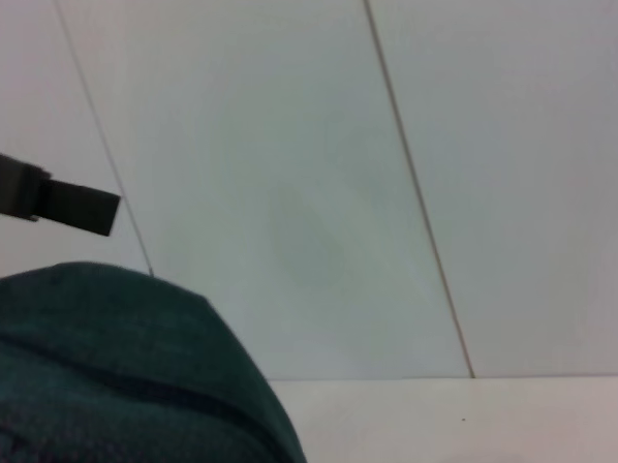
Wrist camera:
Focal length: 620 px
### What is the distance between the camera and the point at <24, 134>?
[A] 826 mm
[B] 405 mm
A

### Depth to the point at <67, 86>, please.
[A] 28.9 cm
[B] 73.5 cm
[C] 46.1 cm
B

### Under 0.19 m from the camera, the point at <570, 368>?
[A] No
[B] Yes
A

